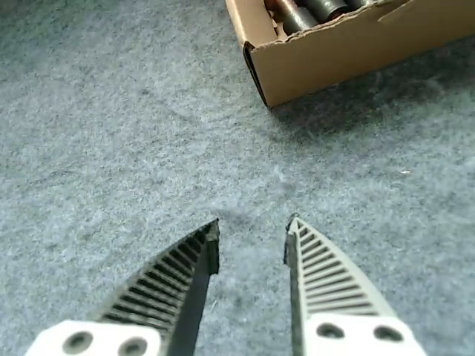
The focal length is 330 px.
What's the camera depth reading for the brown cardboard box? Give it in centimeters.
16.3
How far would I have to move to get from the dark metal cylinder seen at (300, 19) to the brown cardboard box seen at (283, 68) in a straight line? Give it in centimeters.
4.5
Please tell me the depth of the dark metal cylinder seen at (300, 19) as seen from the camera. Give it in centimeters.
18.7
